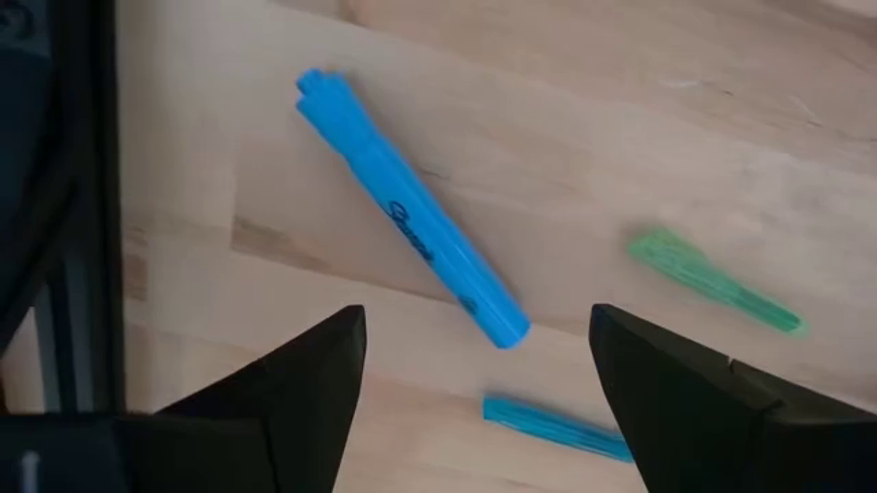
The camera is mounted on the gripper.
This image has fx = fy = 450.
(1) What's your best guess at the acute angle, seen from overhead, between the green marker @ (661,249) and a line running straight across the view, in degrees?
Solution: 27 deg
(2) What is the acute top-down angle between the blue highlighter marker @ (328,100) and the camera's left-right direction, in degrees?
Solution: 53 deg
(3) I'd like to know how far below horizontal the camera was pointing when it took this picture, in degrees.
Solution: 66 deg
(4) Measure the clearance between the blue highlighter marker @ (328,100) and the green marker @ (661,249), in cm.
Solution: 4.8 centimeters
